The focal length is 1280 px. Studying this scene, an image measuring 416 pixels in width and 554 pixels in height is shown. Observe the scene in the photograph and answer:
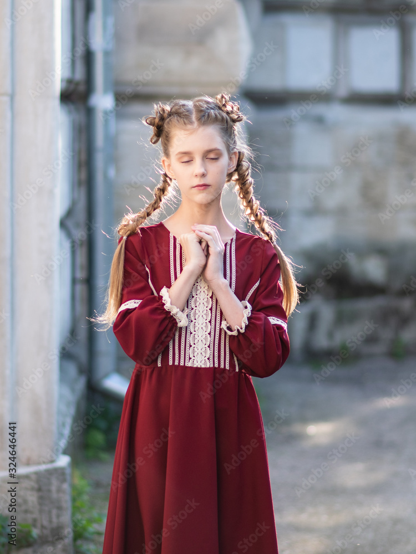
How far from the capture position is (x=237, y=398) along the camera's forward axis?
4047mm

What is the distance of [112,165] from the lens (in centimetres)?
907

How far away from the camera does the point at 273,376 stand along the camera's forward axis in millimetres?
11898

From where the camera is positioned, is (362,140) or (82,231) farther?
(362,140)

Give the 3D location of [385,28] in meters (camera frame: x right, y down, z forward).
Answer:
(1.79, -2.50, 12.86)

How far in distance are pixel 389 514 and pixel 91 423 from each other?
2552mm

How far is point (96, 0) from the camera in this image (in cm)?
862

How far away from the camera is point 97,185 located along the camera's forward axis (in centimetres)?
877

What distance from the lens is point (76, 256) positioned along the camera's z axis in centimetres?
870

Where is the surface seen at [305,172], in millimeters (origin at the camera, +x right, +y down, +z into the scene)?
(957, -1027, 12578)

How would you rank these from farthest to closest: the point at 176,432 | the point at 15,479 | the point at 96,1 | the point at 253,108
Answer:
the point at 253,108, the point at 96,1, the point at 15,479, the point at 176,432

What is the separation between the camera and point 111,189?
902 cm

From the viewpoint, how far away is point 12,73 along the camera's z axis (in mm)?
5332

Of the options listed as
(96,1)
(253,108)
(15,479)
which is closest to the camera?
(15,479)

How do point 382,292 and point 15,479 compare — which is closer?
point 15,479

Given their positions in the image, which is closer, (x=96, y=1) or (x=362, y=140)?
(x=96, y=1)

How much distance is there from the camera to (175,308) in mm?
3838

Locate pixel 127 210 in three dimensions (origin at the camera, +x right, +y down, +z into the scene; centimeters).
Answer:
(-60, -49, 949)

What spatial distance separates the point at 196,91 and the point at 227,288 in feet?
18.9

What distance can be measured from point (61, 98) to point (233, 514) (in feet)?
14.2

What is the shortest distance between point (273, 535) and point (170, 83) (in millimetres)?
5823

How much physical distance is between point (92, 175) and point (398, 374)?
15.1ft

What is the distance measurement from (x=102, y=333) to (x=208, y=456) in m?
5.07
